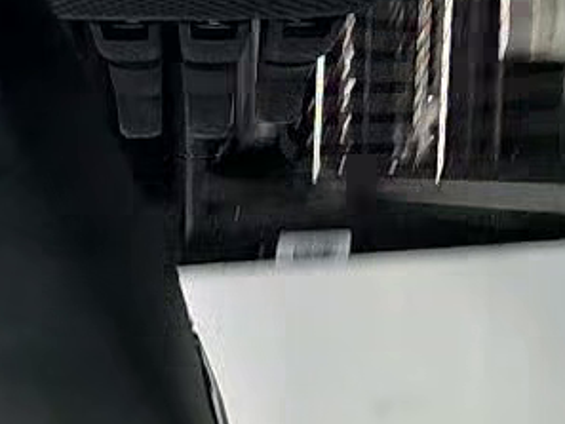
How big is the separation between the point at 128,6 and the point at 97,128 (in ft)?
0.098

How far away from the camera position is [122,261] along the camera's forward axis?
6.1 centimetres

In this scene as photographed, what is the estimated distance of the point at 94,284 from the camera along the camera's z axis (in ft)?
0.189

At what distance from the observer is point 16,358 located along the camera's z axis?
2.23 inches

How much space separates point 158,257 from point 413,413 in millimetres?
432

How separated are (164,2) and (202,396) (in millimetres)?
56

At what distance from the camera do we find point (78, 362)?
0.060 metres

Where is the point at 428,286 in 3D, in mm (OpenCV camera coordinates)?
(107, 56, 465)

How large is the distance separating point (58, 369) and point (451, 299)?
444 mm

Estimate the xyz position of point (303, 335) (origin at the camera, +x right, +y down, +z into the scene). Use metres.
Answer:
(0.013, 0.087, 0.416)

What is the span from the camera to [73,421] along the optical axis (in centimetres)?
6.4

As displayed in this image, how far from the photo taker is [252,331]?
398 mm

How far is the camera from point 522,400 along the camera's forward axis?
0.511 meters

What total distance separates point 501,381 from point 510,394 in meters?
0.015

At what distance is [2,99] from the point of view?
45mm

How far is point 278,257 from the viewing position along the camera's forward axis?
1.353 feet

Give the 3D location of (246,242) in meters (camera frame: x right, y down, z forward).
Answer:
(-0.026, 0.021, 0.403)
